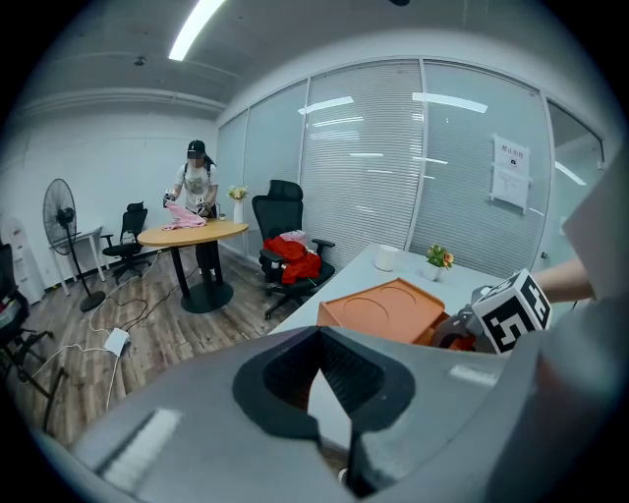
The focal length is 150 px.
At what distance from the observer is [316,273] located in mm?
1108

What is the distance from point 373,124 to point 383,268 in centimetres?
111.8

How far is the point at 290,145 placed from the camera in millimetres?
1324

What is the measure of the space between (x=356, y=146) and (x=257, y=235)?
161.0 centimetres

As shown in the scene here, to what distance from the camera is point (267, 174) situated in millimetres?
1587

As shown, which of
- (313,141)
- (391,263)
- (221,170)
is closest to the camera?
(391,263)

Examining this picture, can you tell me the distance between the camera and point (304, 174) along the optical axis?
1.331 m

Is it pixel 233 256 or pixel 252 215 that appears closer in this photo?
pixel 252 215

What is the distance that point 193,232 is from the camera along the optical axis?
91.1 cm

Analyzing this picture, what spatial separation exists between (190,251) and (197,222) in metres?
1.664

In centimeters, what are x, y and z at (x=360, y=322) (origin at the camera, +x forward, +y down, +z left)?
(22.3, 11.3, -7.1)

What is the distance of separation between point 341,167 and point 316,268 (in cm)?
85.9

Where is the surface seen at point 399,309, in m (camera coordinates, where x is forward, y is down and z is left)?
(0.253, 0.109, -0.159)

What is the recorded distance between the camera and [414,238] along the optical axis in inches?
38.79

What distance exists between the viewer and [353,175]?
1097 mm

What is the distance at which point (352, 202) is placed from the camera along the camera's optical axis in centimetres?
116.4

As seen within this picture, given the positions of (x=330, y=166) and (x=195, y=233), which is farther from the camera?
(x=330, y=166)

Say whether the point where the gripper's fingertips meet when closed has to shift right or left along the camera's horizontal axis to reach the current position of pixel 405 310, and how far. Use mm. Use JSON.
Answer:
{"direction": "right", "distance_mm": 163}

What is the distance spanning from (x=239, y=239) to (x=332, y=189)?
5.922ft

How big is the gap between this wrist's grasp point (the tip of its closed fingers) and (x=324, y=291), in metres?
0.328

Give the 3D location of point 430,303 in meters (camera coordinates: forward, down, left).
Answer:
(0.269, 0.109, -0.250)

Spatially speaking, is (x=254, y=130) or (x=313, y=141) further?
(x=254, y=130)

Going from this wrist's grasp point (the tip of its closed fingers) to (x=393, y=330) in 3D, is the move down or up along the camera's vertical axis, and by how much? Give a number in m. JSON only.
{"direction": "down", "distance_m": 0.071}

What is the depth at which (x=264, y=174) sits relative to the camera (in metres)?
1.611

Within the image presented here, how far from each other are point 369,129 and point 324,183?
0.579 m

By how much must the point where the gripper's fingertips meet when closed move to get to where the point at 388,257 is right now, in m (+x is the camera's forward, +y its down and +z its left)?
(0.436, -0.035, -0.274)

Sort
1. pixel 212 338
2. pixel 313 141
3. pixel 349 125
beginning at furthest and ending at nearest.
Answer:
pixel 313 141
pixel 349 125
pixel 212 338
